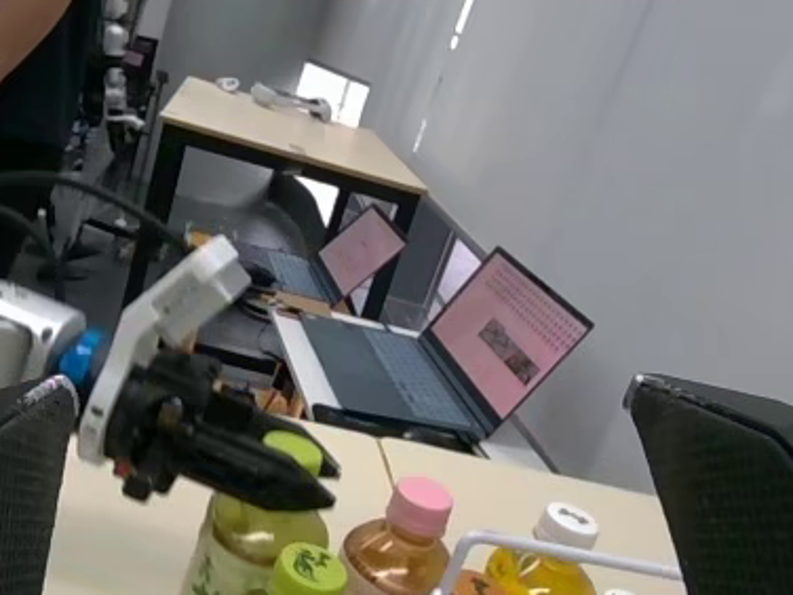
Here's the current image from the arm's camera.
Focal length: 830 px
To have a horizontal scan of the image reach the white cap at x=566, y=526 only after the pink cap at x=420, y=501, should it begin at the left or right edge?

Left.

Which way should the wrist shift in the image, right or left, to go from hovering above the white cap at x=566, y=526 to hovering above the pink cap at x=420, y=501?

Left.

